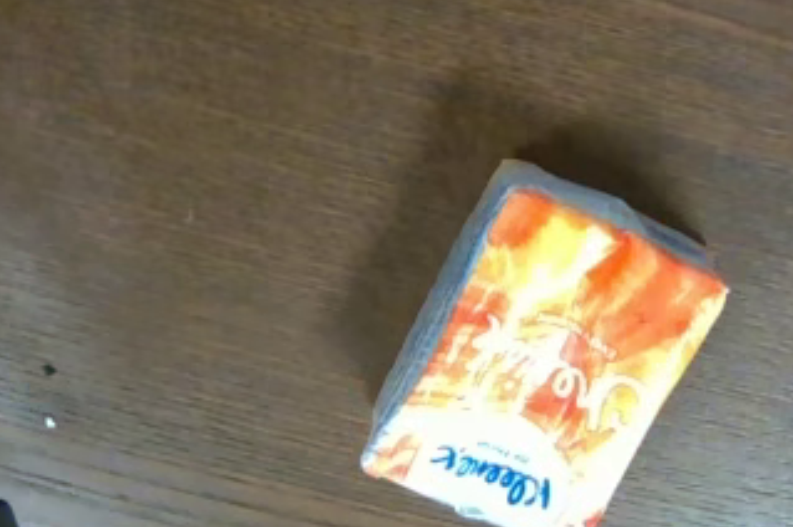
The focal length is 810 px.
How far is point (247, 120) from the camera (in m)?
0.19
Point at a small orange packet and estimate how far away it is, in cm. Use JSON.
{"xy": [572, 304], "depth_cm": 16.5}
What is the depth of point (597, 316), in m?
0.17
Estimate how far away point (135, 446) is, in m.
0.22
